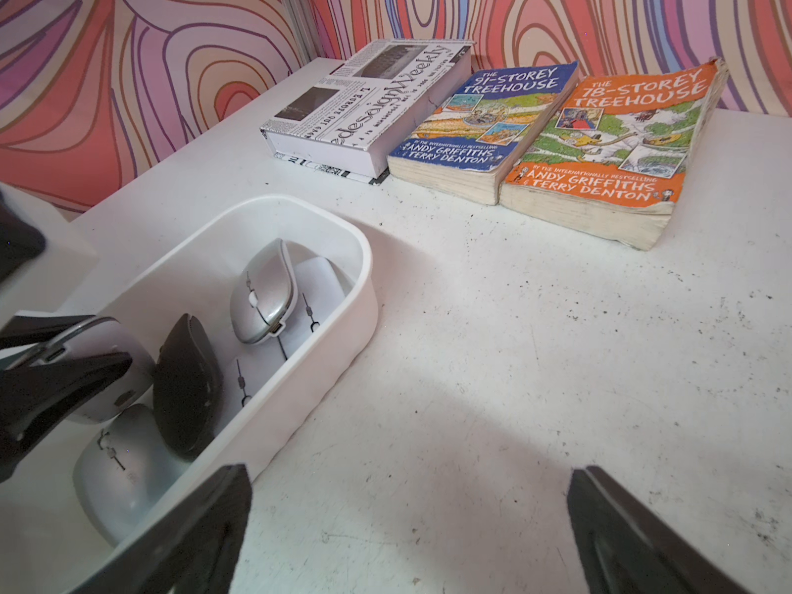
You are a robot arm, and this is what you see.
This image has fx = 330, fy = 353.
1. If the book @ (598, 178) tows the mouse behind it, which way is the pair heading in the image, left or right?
right
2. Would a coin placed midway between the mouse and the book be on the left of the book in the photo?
yes
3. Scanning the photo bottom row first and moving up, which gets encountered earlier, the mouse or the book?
the mouse
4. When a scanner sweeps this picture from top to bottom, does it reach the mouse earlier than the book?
no
